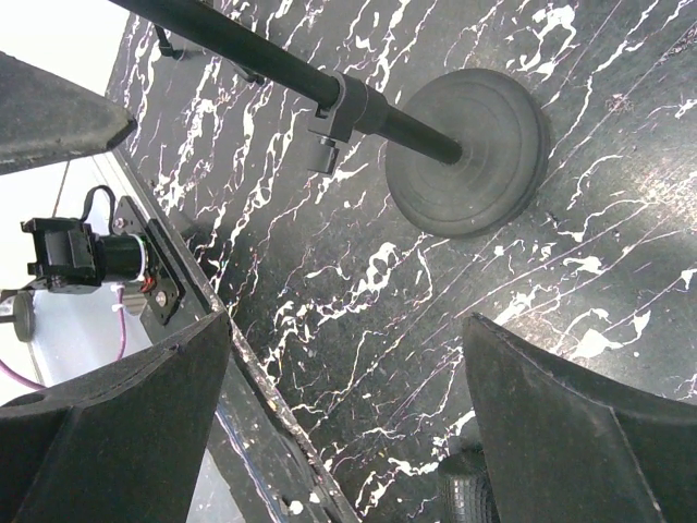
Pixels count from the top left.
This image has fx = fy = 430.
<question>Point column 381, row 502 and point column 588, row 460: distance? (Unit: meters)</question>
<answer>~0.335 meters</answer>
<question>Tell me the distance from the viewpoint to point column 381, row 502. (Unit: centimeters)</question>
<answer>~36.0 centimeters</answer>
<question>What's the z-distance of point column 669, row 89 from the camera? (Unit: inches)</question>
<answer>~9.0 inches</answer>
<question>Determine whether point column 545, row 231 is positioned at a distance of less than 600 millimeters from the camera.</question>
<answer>yes</answer>
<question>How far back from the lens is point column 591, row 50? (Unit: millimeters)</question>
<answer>~250 millimeters</answer>
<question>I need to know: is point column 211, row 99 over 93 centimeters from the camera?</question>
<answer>no</answer>
